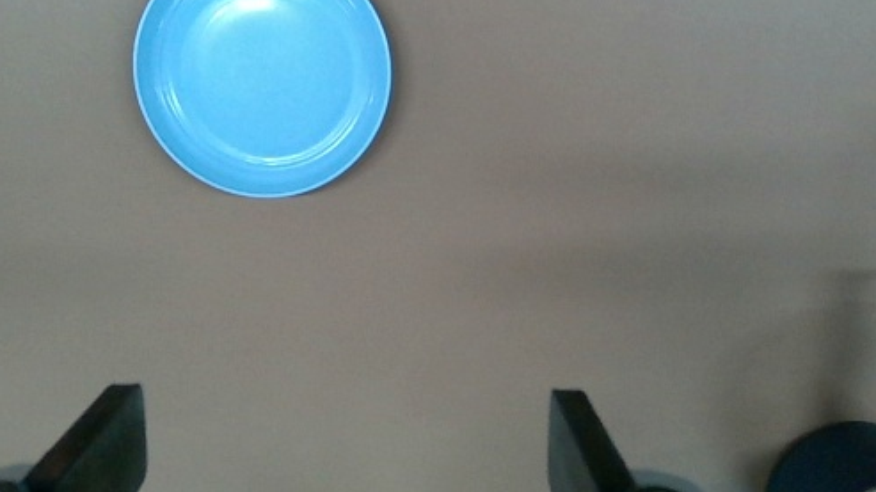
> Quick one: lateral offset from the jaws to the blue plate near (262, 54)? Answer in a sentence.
With respect to the gripper tips, the lateral displacement of the blue plate is 3.7 inches to the left.
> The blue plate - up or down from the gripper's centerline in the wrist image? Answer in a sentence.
In the camera picture, the vertical way to aim at the blue plate is up.
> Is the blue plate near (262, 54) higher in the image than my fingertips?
Yes.
